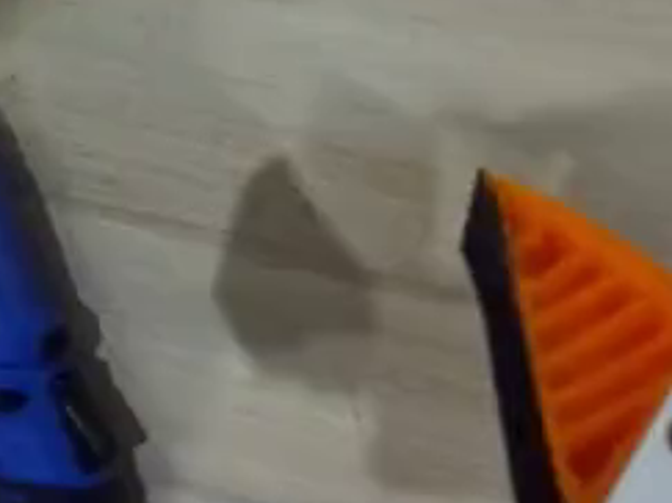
In this picture, how far from the camera is pixel column 402, row 465?
(a) 62.2 cm (b) 36.3 cm
Answer: b
Would you say pixel column 84, row 81 sits under 30 cm away from the camera?
(a) Yes (b) No
Answer: b
Kindly provide the distance between pixel column 316, row 111 and pixel column 521, row 335.
(a) 43.2 cm (b) 79.0 cm (c) 23.6 cm
Answer: c
From where the camera is, is pixel column 316, row 111 the more distant one compared to pixel column 521, row 335?
(a) No (b) Yes
Answer: b
How far from pixel column 493, row 45 is pixel column 84, row 81?
(a) 5.5 cm (b) 9.0 cm (c) 23.5 cm (d) 14.5 cm
Answer: d
Check whether the distance from the camera to pixel column 283, row 283 is below 50 cm.
(a) Yes (b) No
Answer: a
